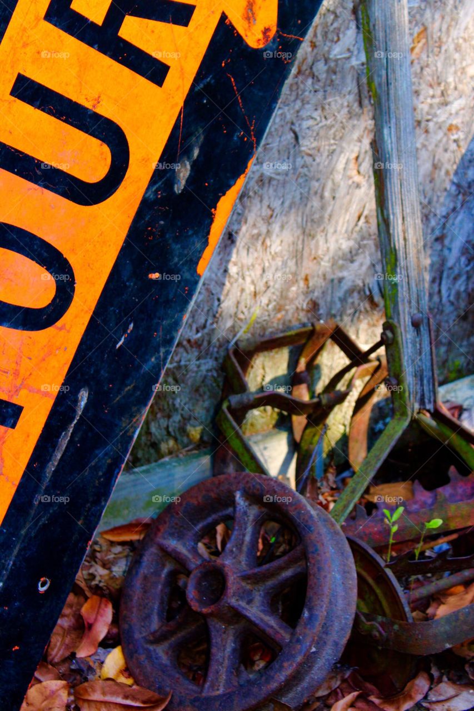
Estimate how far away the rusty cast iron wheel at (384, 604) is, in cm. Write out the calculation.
Opposite edges: (379, 555), (382, 693)
Physical size ≈ 11.7 cm
Size in the image = √((382 - 379)² + (693 - 555)²) = 138 px
Focal length ≈ 1120 px
Depth = focal length · physical size / size in the image = 1120 · 11.7 / 138 = 95.0 cm
